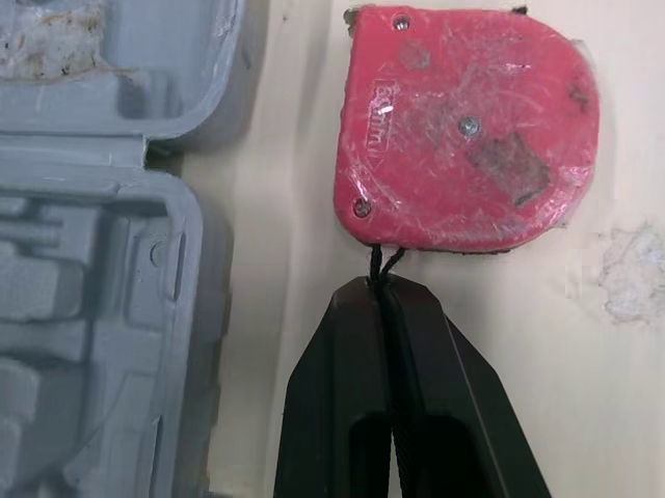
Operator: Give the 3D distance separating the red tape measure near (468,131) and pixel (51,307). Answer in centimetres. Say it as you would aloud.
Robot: Eleven centimetres
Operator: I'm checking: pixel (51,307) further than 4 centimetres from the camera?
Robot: Yes
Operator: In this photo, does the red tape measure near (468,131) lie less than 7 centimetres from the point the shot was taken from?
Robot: No
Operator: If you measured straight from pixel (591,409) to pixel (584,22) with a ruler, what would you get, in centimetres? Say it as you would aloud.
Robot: Ten centimetres
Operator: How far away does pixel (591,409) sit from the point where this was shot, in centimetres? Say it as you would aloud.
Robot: Nine centimetres
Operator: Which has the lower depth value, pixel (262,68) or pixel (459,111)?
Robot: Pixel (459,111)
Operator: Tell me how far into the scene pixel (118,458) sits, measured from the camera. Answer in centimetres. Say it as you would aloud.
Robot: Eleven centimetres
